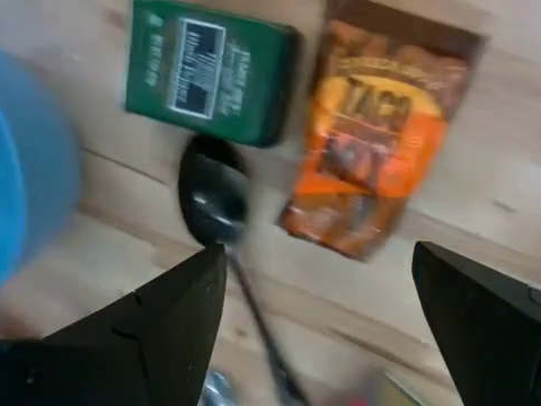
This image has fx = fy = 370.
Q: sideways offset the taco seasoning packet at pixel column 378, row 143 vs gripper
(in centimeters) A rough figure will do.
A: Right by 3 centimeters
Q: In the approach direction, what's the distance between the fingertips and the green box at pixel column 209, row 69, in centimeters? A rough figure will do.
A: Around 9 centimeters
Q: how much to nudge the hand left or right for the green box at pixel column 209, row 69
(in centimeters) A rough figure will do.
A: Left by 5 centimeters
Q: how far is the taco seasoning packet at pixel column 378, row 143 in front of gripper along the direction its pointing
(in centimeters) A rough figure will do.
A: Around 8 centimeters
Q: Work out whether, in its camera frame, the gripper shifts up or down to point straight at the green box at pixel column 209, row 69.
A: Up
